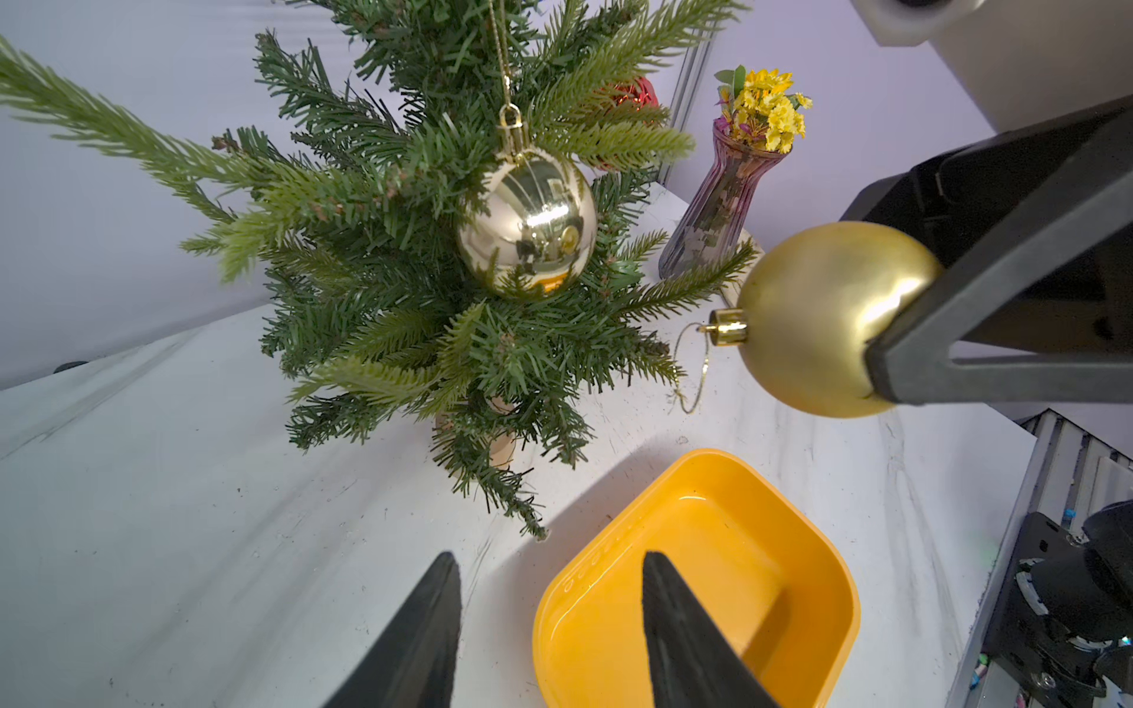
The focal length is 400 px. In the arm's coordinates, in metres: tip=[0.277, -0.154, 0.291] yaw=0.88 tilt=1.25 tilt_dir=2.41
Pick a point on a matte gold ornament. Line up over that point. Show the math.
Matte gold ornament: at (824, 293)
Spot straight below the gripper: (514, 702)
Offset right in the image ≈ 0.071 m
Offset up in the image ≈ 0.059 m
Image right, in the arm's axes = (cos(yaw), sin(yaw)) = (cos(0.88), sin(0.88)) = (0.637, 0.771)
Image up, in the arm's axes = (-sin(yaw), cos(yaw)) = (-0.771, 0.637)
Move = offset right · image right + offset up · image up = 0.071 · (0.637, 0.771) + 0.059 · (-0.771, 0.637) = (0.000, 0.092) m
Goal = tip + move = (0.277, -0.154) + (0.000, 0.092) = (0.277, -0.062) m
Distance to move = √(0.000² + 0.092²) = 0.092 m
Lined up already (within 0.02 m)? 0.092 ≥ 0.02, so no
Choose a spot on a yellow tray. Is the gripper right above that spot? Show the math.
Yellow tray: at (765, 571)
Spot straight below the gripper: (514, 702)
Offset right in the image ≈ 0.224 m
Offset up in the image ≈ 0.090 m
Image right, in the arm's axes = (cos(yaw), sin(yaw)) = (cos(0.88), sin(0.88)) = (0.637, 0.771)
Image up, in the arm's axes = (-sin(yaw), cos(yaw)) = (-0.771, 0.637)
Move = offset right · image right + offset up · image up = 0.224 · (0.637, 0.771) + 0.090 · (-0.771, 0.637) = (0.073, 0.230) m
Goal = tip + move = (0.277, -0.154) + (0.073, 0.230) = (0.350, 0.076) m
Distance to move = √(0.073² + 0.230²) = 0.241 m
Lined up (within 0.02 m)? 0.241 ≥ 0.02, so no
